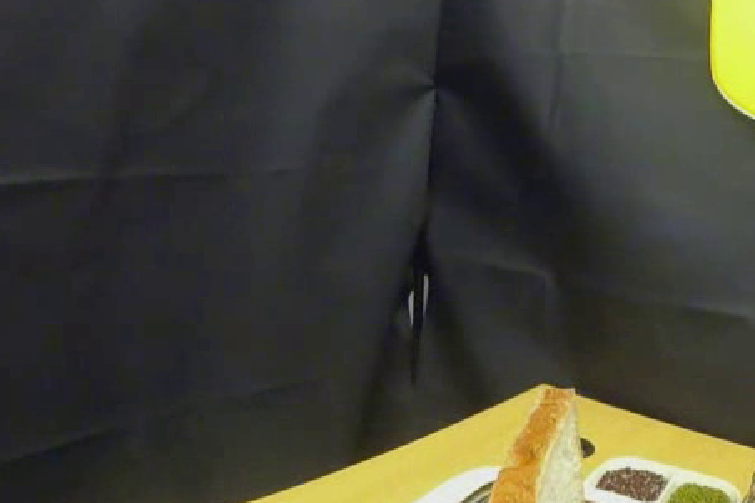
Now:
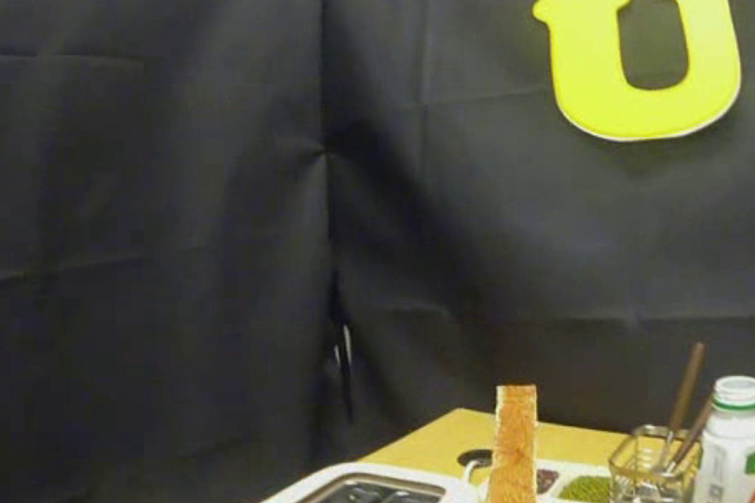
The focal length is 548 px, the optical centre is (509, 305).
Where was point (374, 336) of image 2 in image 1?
[458, 291]
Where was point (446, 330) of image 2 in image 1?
[545, 296]
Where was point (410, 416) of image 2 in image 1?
[487, 388]
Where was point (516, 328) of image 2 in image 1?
[626, 307]
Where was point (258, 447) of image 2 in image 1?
[310, 397]
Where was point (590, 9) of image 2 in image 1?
out of view
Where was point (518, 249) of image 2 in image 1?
[644, 224]
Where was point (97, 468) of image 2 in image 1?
[129, 405]
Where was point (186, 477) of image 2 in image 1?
[226, 422]
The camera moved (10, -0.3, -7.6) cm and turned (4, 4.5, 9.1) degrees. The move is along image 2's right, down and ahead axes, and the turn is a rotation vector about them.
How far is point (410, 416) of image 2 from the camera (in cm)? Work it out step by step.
In image 1: (487, 388)
Lens distortion: too large to triangulate
Depth ≈ 107.1 cm
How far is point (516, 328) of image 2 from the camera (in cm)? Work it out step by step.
In image 1: (626, 307)
Lens distortion: small
Corrected for the turn = (626, 307) rotated by (-4, -4.5, -9.1) degrees = (584, 330)
Parallax in x = 584 - 516 = 68 px
Pixels from centre = 584 - 509 = 75 px
Depth = (focal length · move right - pixels from centre · move ahead) / parallax = (548 · 10 - 75 · (-7.6)) / 68 = (5480 - (-570)) / 68 = 6050 / 68 = 89.0 cm
